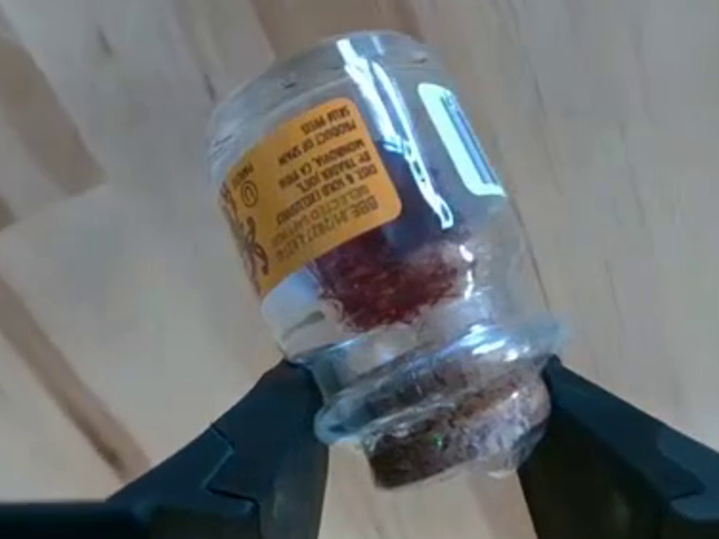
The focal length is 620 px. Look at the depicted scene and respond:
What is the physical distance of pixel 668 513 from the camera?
5.8 cm

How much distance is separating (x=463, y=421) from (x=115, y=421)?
0.377 ft

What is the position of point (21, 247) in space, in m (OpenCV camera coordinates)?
(-0.075, -0.005, 0.138)

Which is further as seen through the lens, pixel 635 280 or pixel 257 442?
pixel 635 280

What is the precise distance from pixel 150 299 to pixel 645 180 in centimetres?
12.5

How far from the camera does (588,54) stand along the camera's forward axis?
13.8 centimetres

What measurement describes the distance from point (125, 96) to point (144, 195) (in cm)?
2.2

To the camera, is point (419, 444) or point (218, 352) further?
point (218, 352)

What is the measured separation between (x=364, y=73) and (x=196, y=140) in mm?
57

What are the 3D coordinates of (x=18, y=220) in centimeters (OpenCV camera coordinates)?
(-7.5, -1.1, 13.6)

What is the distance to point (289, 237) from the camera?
0.088m

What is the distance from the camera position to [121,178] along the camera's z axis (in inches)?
5.32

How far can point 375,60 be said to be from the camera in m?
0.092

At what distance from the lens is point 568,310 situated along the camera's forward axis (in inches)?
6.62

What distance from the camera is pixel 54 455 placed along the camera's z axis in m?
0.164

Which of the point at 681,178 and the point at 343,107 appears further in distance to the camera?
the point at 681,178

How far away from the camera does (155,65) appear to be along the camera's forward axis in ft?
0.414

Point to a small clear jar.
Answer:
(370, 249)
